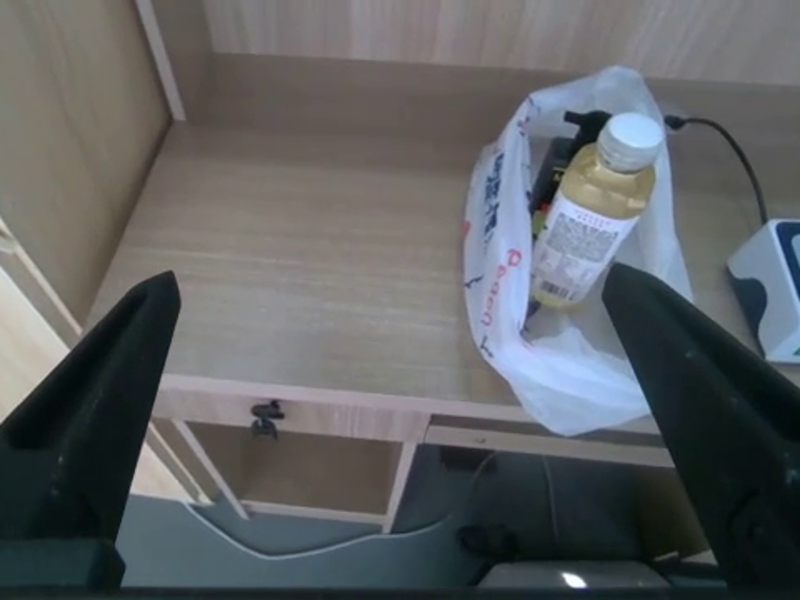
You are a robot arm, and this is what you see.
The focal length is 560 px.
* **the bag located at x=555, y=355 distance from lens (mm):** 375
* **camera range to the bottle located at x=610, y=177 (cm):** 39
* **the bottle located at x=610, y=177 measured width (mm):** 60
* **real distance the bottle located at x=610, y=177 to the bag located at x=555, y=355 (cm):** 13
